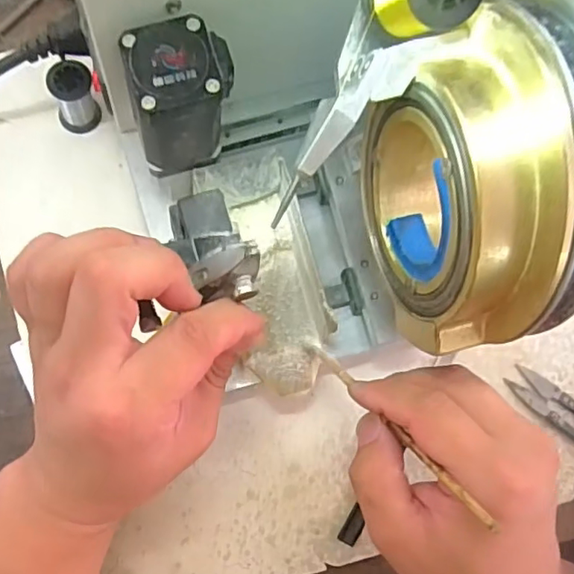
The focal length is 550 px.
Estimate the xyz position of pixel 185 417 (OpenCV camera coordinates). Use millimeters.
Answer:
(-46, 60, 237)

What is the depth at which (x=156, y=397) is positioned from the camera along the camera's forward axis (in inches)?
8.03

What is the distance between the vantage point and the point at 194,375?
215 mm

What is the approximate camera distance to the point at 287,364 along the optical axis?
0.337 metres

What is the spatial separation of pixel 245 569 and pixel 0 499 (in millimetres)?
158

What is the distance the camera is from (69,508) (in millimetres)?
227

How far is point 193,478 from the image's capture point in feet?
1.085

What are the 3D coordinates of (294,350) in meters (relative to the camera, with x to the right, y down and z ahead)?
(0.004, 0.043, 0.341)

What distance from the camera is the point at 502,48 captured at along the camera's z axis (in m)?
0.207

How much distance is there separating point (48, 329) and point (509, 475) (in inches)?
7.62

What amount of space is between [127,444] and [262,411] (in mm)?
154

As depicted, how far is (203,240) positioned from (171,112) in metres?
0.074

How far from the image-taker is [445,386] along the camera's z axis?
0.832 ft

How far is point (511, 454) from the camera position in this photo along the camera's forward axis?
233mm

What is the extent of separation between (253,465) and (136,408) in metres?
0.161

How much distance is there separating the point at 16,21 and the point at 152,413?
325 mm

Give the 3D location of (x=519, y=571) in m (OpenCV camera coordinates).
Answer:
(0.104, 0.128, 0.233)

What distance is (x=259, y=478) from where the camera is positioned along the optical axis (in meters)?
0.339

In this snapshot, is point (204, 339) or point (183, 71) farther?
point (183, 71)
